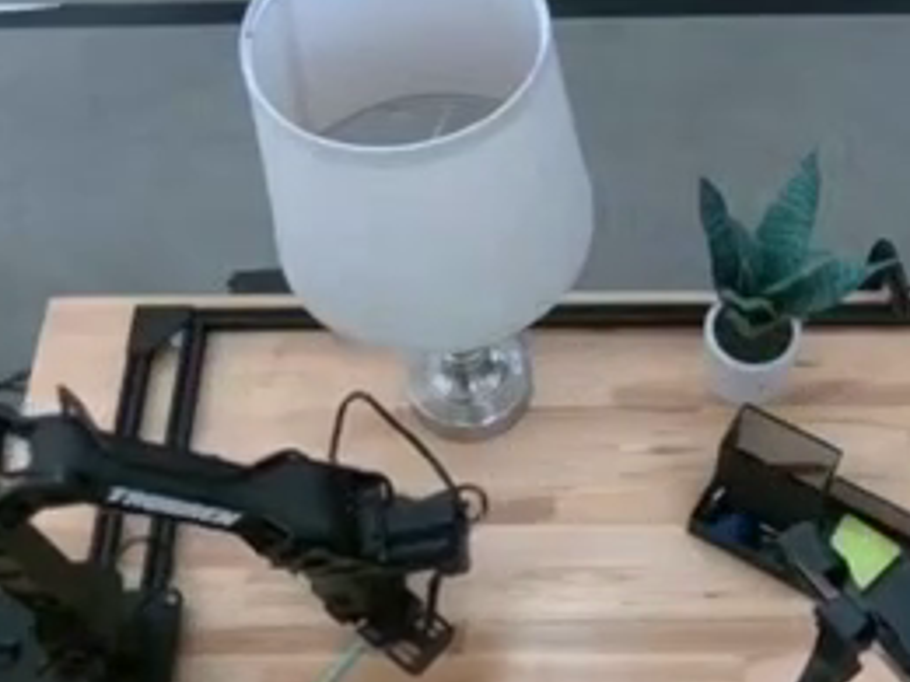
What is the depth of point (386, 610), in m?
0.97
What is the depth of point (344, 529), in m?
0.81
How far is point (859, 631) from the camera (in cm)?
58.8
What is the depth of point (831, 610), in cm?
59.6
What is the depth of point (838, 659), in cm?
58.8
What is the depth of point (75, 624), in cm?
88.5
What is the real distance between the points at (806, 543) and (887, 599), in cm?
8.2
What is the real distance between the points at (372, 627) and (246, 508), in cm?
24.8
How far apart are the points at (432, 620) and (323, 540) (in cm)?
17.9
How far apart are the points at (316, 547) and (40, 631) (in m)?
0.26
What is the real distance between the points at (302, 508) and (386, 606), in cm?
19.6
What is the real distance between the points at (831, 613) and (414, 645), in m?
0.46
